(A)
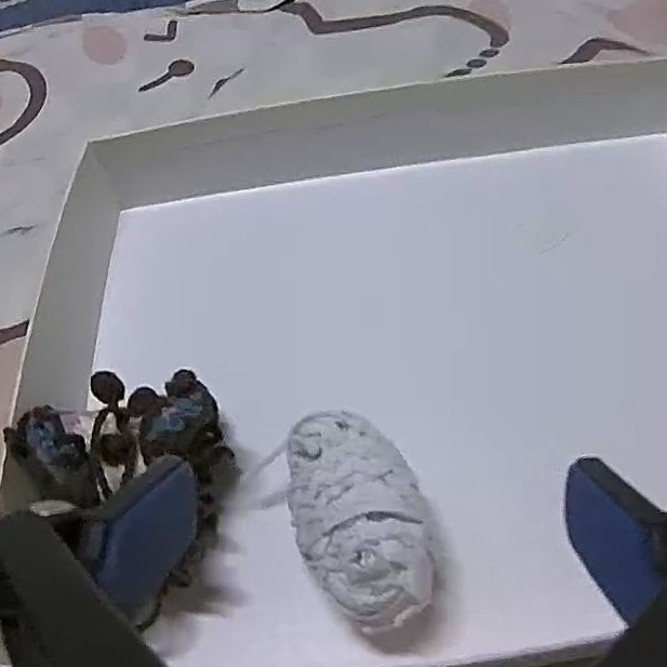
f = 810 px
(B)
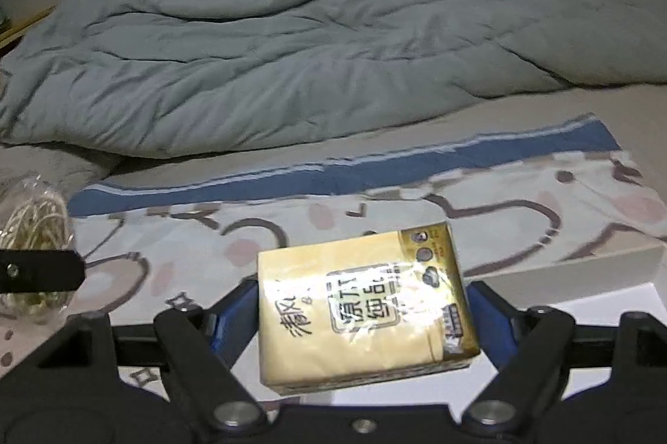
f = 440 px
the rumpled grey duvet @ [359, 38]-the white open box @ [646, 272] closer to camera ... the white open box
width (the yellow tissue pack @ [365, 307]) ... 6.1 centimeters
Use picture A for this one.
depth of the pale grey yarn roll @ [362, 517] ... 25.3 centimeters
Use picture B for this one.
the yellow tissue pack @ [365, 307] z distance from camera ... 12.2 centimeters
